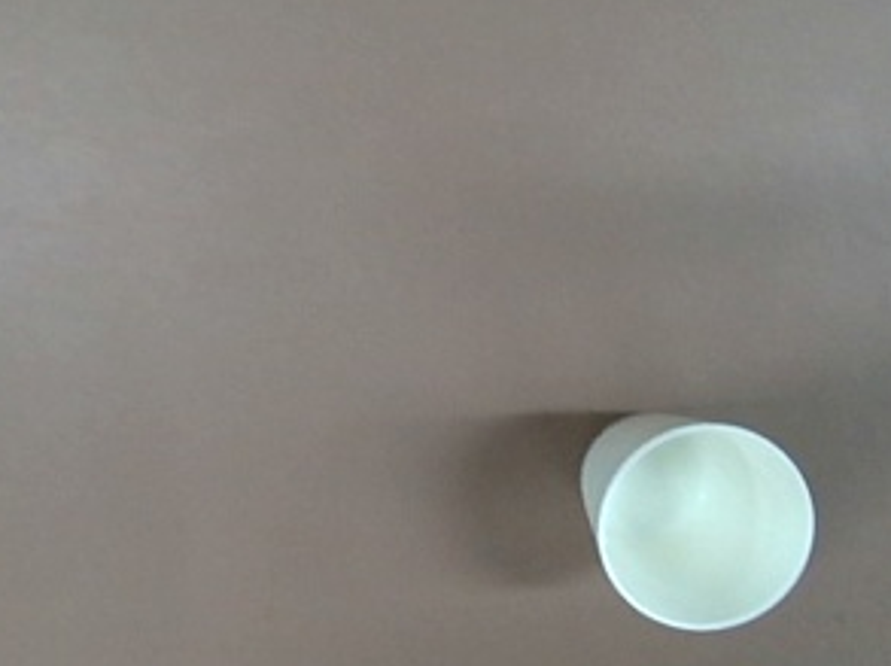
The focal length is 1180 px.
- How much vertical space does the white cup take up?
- It's 8.1 cm tall.
